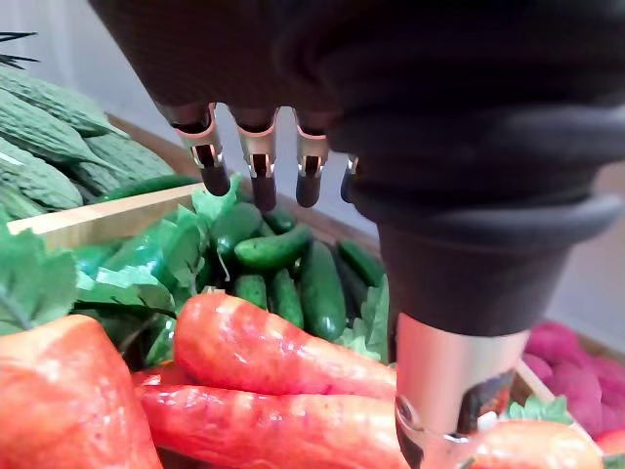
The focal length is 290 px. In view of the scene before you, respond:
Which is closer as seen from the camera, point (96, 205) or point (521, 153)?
point (521, 153)

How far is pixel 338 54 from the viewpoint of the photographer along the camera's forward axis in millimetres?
51

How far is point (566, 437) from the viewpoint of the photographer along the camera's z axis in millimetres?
118

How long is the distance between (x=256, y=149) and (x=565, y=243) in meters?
0.139

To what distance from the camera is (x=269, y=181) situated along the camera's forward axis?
0.173 meters

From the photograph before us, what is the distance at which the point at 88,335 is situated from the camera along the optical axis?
82 millimetres

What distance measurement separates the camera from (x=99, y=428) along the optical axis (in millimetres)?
72

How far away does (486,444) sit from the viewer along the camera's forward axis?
0.363 ft

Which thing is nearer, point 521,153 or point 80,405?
point 521,153

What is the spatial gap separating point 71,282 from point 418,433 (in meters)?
0.104

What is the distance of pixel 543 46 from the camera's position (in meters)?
0.038

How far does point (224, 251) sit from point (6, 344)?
185 mm

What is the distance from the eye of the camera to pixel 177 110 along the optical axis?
3.85 inches

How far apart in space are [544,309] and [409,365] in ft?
0.088

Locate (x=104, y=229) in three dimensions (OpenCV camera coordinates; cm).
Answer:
(-16.0, -1.1, 22.0)

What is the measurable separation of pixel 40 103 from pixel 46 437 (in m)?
0.377

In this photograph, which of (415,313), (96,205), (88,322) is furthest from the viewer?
(96,205)

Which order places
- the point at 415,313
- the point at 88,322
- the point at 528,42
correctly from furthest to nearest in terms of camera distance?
1. the point at 88,322
2. the point at 415,313
3. the point at 528,42

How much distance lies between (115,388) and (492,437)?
5.21 inches

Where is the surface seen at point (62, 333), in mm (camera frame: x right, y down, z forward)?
(-68, 24, 78)

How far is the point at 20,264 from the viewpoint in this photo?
8.9 cm

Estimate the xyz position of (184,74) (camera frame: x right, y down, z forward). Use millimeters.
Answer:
(-33, -41, 72)

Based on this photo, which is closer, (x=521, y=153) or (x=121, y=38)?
(x=521, y=153)
